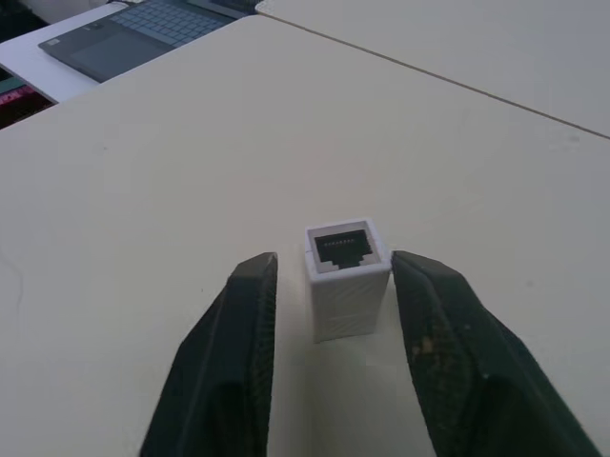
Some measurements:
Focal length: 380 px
Can you see whether the spot at pixel [572, 127] or the white coupler seen at [346, 278] is farther from the camera? spot at pixel [572, 127]
How far from the camera would you say the spot at pixel [253, 303] is (inches)? Just the number. 2.8
Give the 3D distance separating the white coupler seen at [346, 278] and the spot at pixel [317, 327]. Report lengths in inches. Just the number. 1.0
Which has more distance from the camera: the spot at pixel [356, 233] or the spot at pixel [502, 338]? spot at pixel [356, 233]
I want to know how far the spot at pixel [317, 327] is from the camera. Report lengths in inches. Just the number. 4.4
Depth to the spot at pixel [498, 327], please. Report lengths in inches. Just the number. 2.6
Guess how far the spot at pixel [290, 25] is from the lens. Report lengths in inches. Just the number. 12.0
